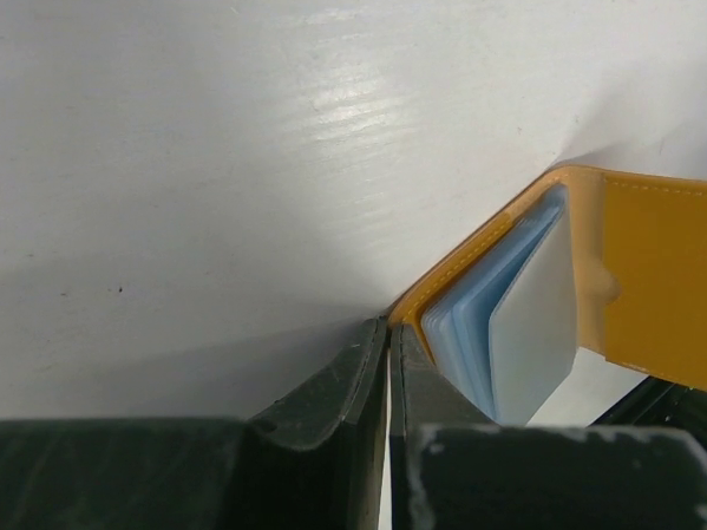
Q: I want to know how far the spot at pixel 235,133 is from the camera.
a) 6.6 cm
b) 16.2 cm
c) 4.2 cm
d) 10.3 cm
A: d
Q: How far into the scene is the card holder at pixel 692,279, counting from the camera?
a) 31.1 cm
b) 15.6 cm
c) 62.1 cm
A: b
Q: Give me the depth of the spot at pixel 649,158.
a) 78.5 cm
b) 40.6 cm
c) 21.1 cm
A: c
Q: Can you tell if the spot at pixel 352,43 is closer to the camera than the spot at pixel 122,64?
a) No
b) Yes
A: a
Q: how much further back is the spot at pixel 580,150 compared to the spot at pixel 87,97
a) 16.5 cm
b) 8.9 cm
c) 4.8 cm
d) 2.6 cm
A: b
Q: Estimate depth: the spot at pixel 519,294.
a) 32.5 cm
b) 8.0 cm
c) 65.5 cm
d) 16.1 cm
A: d
